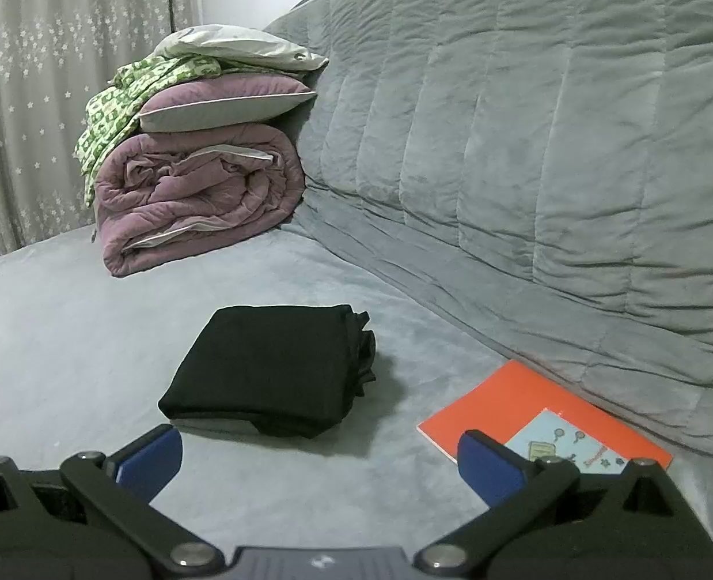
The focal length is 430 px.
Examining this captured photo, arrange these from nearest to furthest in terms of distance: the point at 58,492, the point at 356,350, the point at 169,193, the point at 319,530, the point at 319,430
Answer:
the point at 58,492 < the point at 319,530 < the point at 319,430 < the point at 356,350 < the point at 169,193

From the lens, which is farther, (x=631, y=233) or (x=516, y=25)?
(x=516, y=25)

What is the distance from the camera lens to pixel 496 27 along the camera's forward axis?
0.502 m

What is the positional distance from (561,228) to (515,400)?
0.643 ft

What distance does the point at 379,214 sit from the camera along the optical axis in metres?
0.775

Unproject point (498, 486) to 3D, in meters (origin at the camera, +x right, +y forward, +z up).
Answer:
(0.038, 0.099, -0.050)

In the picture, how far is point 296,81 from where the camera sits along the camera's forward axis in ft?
3.025

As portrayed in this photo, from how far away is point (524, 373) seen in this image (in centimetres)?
44.3

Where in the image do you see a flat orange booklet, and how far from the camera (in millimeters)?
[501, 412], 395 millimeters

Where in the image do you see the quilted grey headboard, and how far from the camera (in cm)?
(576, 176), 42.1 cm

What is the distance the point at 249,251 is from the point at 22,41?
2000 millimetres

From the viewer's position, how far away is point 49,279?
0.841 metres

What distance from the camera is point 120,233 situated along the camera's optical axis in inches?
31.65

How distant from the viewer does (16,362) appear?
0.515 m

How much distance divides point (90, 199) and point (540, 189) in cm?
90.5

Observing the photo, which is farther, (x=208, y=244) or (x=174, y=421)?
(x=208, y=244)

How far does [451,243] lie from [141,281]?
0.594 metres

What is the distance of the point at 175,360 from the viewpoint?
1.707 ft

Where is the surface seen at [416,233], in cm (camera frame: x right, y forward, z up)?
(9.6, 67.9, 9.0)
